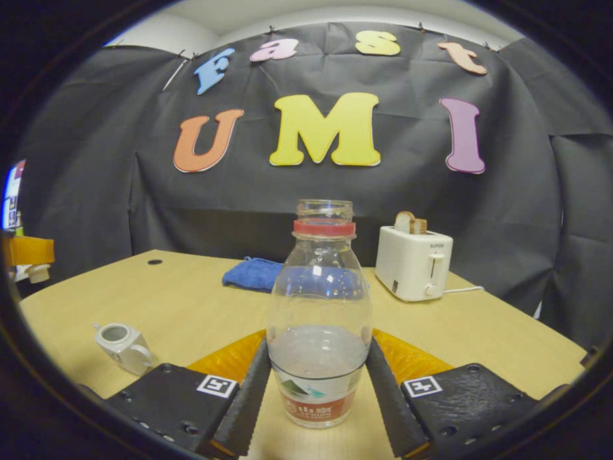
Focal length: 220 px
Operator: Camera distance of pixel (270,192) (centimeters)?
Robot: 70.1
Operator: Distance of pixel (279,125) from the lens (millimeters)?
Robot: 688
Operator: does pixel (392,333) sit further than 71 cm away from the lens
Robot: No
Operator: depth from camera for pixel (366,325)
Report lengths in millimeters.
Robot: 103
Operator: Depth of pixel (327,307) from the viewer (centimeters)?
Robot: 9.9
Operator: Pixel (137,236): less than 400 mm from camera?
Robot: No
